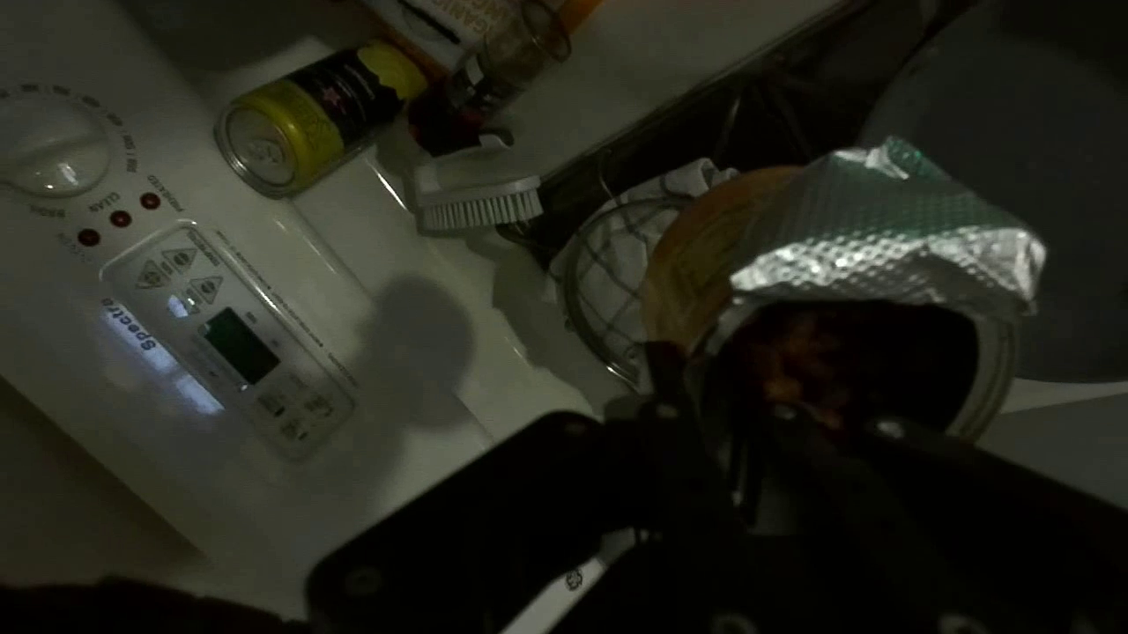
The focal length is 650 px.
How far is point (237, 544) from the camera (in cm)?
38.2
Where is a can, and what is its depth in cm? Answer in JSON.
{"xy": [303, 121], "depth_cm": 36.9}
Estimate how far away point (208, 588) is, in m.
0.476
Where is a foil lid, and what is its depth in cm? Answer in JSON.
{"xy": [875, 230], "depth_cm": 13.9}
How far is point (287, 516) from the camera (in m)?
0.387
